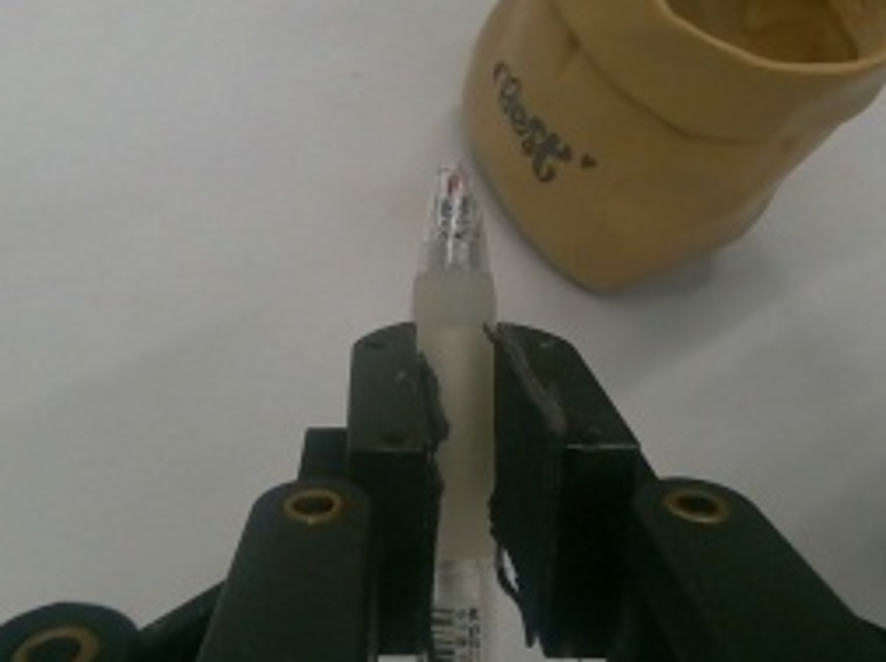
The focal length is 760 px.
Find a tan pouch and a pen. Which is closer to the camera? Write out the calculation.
Tan pouch: pixel (688, 117), depth: about 14.5 cm
Pen: pixel (453, 309), depth: about 10.3 cm
Comparison: 10.3 < 14.5
Closer: pen
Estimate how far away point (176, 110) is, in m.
0.21
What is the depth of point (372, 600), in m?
0.07
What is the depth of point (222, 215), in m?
0.20
